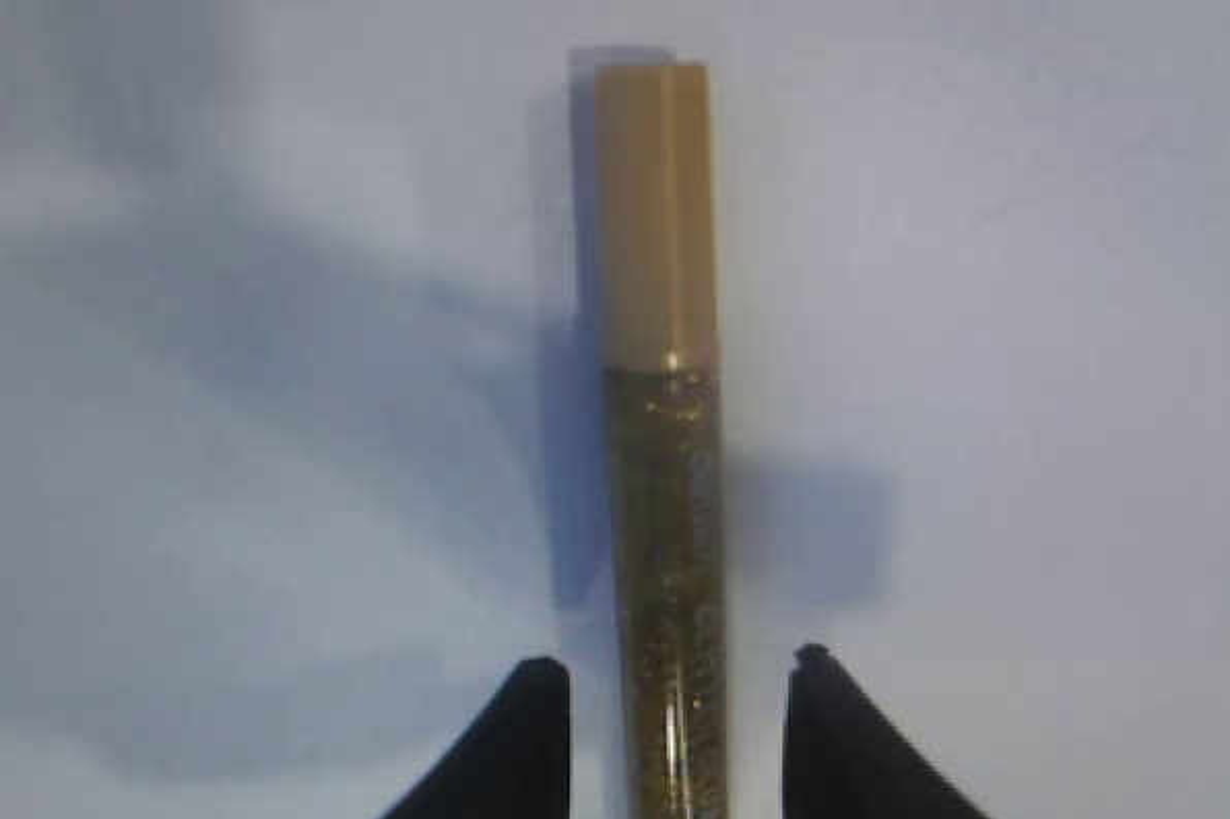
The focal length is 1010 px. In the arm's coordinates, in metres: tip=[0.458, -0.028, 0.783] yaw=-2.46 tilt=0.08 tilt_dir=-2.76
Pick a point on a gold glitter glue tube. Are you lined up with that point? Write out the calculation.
Gold glitter glue tube: pixel (661, 475)
Spot straight below the gripper: (673, 673)
Error right in the image ≈ -0.001 m
Error up in the image ≈ 0.028 m
Image right, in the arm's axes = (cos(yaw), sin(yaw)) = (cos(-2.46), sin(-2.46)) = (-0.777, -0.630)
Image up, in the arm's axes = (-sin(yaw), cos(yaw)) = (0.630, -0.777)
Move = error right × image right + error up × image up = -0.001 × (-0.777, -0.630) + 0.028 × (0.630, -0.777) = (0.018, -0.021) m
New position = tip + move = (0.458, -0.028) + (0.018, -0.021) = (0.476, -0.049) m
Distance to move = √(0.018² + (-0.021)²) = 0.028 m
Lined up (within 0.02 m)? 0.028 ≥ 0.02, so no
